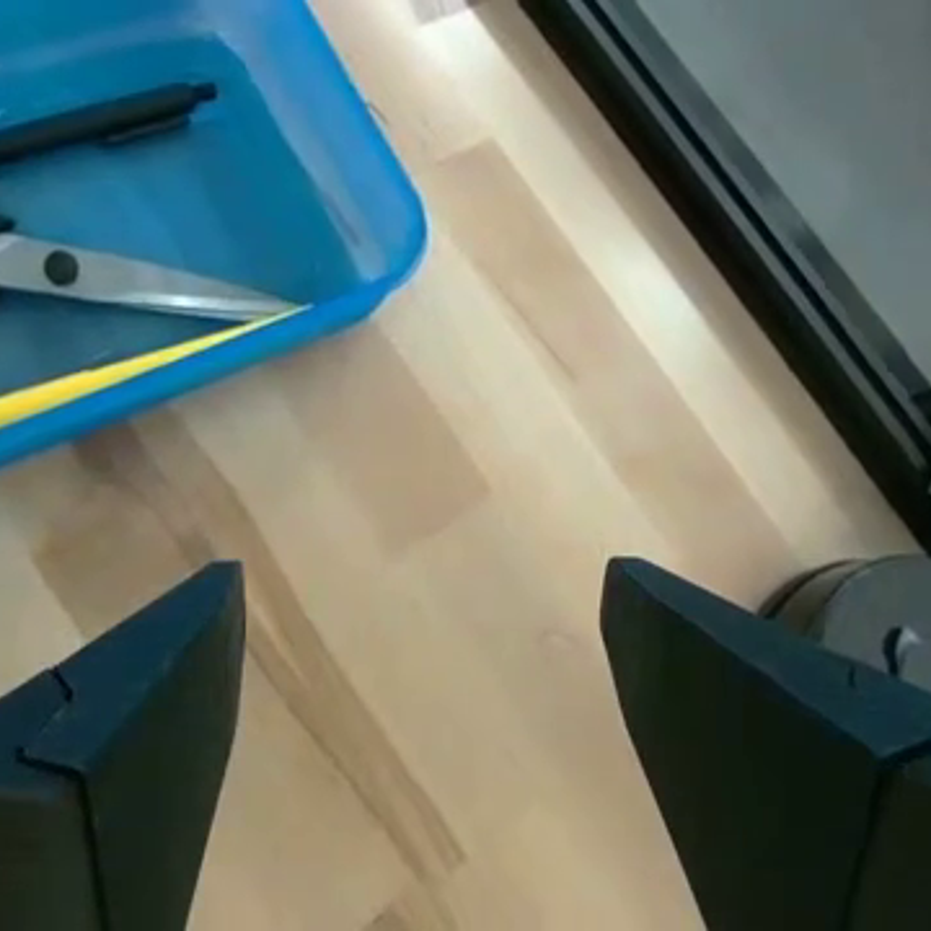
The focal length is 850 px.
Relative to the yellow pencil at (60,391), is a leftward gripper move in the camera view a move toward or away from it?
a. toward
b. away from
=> a
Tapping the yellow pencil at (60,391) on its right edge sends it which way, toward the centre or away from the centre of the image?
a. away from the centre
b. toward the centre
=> a
